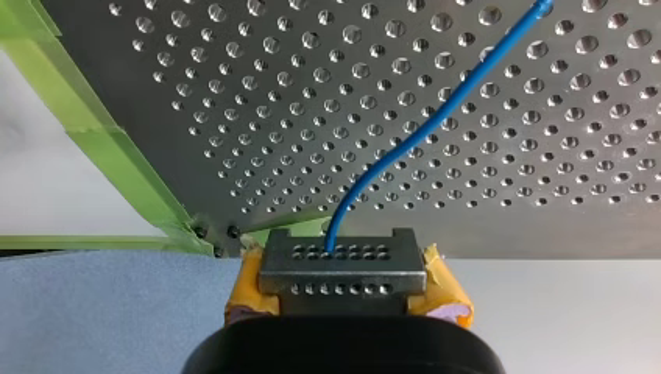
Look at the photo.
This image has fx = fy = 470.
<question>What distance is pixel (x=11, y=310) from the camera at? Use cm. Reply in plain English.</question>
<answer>In this image, the depth of pixel (x=11, y=310) is roughly 52.8 centimeters.</answer>
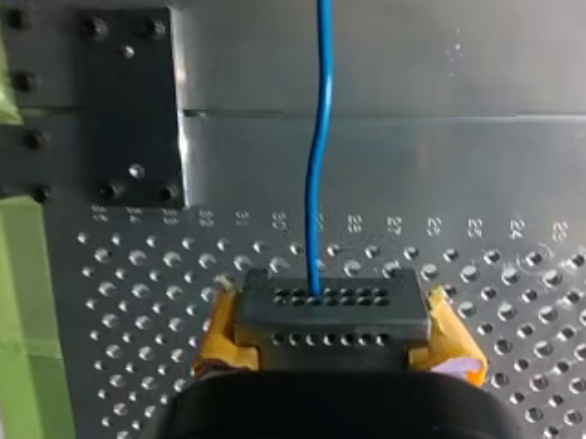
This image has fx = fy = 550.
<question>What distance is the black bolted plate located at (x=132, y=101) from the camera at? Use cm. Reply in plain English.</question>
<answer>In this image, the depth of the black bolted plate located at (x=132, y=101) is roughly 28.3 centimeters.</answer>
